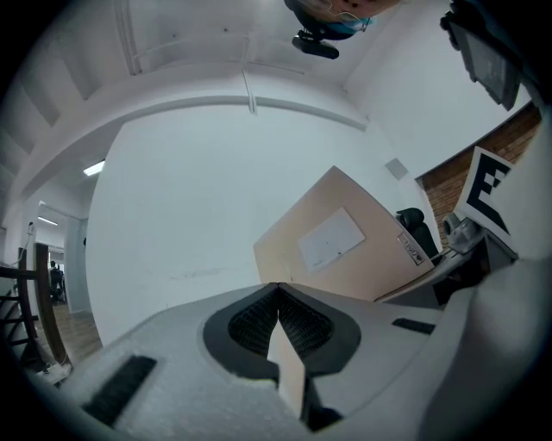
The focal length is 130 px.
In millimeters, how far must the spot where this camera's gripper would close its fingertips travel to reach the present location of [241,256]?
422

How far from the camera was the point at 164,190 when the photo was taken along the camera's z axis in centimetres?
47.9

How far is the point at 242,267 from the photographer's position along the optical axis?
48.4 cm

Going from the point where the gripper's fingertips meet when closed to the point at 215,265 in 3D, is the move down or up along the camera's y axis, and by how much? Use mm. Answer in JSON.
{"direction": "down", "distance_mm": 126}

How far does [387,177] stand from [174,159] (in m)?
1.634

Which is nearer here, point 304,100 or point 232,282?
point 232,282

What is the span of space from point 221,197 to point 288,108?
3.124 ft

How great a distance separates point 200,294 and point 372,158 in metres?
1.561

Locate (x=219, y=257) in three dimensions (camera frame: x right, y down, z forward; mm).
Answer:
(-222, 147, 472)

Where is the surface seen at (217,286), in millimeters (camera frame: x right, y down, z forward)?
(-224, 257, 440)

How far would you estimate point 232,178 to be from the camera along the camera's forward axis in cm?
57.8

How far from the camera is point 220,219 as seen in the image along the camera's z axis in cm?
51.4

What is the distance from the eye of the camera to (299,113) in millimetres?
895

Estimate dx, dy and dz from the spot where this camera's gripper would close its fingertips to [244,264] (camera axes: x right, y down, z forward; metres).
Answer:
(-0.134, 0.126, 0.378)

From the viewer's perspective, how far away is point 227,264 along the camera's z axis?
0.471m

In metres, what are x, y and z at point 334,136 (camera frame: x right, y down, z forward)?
(0.472, -0.682, 0.909)

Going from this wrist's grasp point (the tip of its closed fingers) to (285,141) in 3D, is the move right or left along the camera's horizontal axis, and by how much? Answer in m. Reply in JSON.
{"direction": "right", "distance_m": 0.045}

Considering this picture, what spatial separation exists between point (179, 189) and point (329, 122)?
1.276 meters

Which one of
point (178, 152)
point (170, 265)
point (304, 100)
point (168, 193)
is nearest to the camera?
point (170, 265)

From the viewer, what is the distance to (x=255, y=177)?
1.997 feet

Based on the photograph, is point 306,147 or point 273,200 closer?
point 273,200

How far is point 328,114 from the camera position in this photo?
0.973 meters

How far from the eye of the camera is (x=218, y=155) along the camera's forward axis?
596 millimetres

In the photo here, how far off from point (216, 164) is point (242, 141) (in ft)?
0.707

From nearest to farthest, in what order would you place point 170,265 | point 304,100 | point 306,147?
1. point 170,265
2. point 306,147
3. point 304,100

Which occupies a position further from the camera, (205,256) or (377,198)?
(377,198)

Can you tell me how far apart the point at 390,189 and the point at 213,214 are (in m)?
1.363
